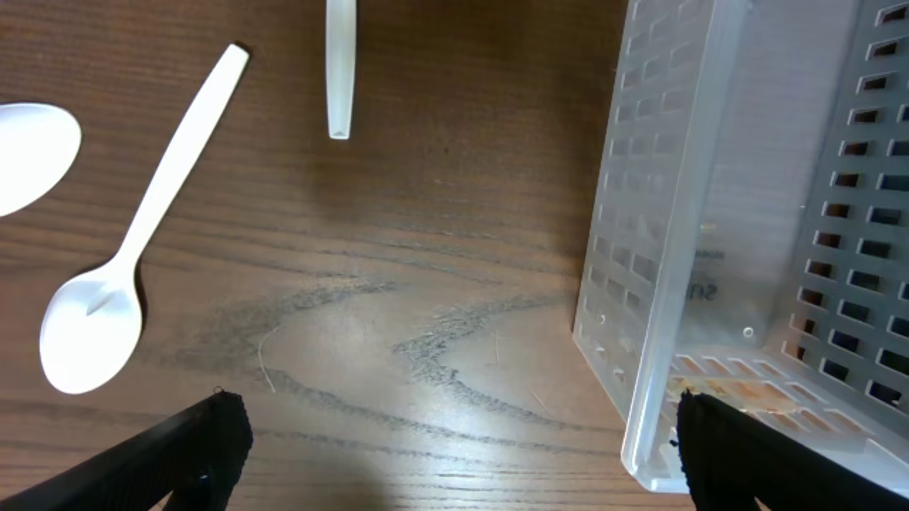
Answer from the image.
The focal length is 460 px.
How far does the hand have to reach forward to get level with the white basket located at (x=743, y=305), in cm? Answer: Around 12.1 cm
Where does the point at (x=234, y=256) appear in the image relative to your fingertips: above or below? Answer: Above
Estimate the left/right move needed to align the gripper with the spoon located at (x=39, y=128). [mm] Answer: 163 mm left
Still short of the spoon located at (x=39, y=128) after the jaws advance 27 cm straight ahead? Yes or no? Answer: No
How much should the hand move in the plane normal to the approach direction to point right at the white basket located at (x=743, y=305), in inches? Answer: 5.5 in right; 1.9 in down
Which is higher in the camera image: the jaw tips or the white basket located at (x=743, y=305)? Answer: The white basket located at (x=743, y=305)
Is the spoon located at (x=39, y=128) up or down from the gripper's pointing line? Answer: Up
